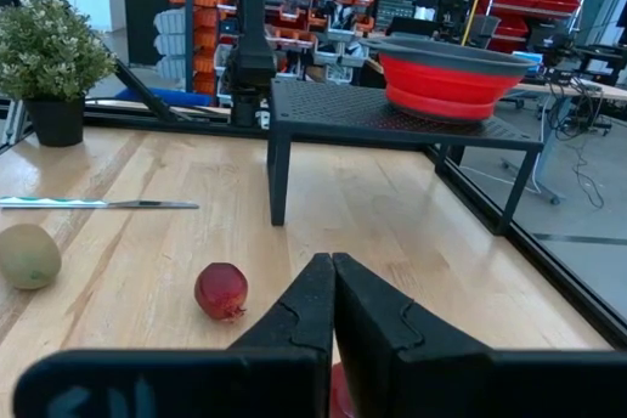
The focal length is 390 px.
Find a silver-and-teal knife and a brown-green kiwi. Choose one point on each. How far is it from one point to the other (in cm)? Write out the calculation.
Silver-and-teal knife: at (10, 201), depth ≈ 45.9 cm
Brown-green kiwi: at (26, 252), depth ≈ 33.4 cm
Difference in the image plane ≈ 11.3 cm
Depth difference = 45.9 − 33.4 = 12.5 cm
Total distance = √(difference in the image plane² + depth difference²) = √(11.3² + 12.5²) = 16.9 cm
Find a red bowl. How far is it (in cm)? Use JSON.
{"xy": [450, 79], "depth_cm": 43.9}
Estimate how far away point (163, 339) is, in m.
0.321
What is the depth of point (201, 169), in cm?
61.3
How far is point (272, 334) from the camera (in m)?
0.061
